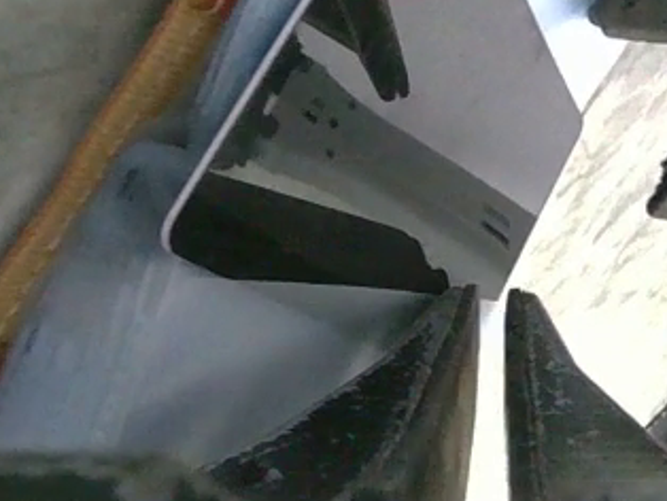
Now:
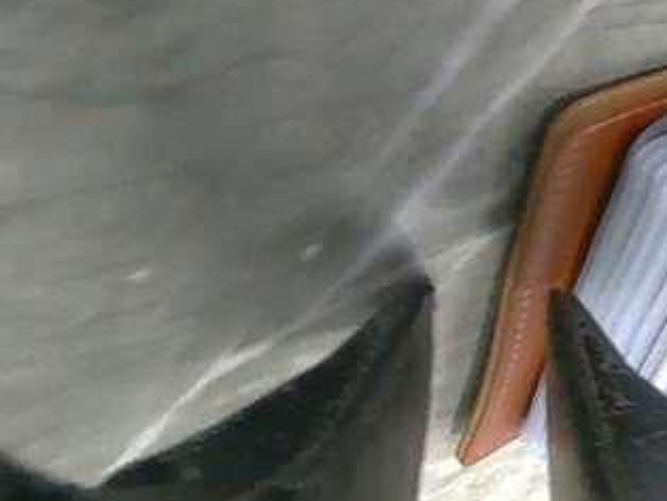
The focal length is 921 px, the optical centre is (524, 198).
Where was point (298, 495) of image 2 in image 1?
on the gripper
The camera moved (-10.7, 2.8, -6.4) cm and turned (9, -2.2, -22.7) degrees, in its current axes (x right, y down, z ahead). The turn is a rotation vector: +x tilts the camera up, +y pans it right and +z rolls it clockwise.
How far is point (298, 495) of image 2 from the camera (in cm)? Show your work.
In image 1: it moves with the camera, so can't triangulate
Depth: about 6.8 cm
